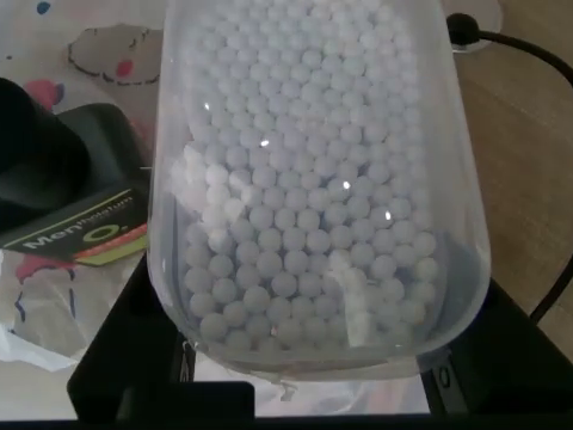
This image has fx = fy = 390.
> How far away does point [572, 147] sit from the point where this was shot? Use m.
0.261m
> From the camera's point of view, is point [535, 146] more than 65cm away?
nope
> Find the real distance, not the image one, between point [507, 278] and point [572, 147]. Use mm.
100mm
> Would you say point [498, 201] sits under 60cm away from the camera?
yep
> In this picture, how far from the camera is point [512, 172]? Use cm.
25.5cm
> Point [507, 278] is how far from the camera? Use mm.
237mm
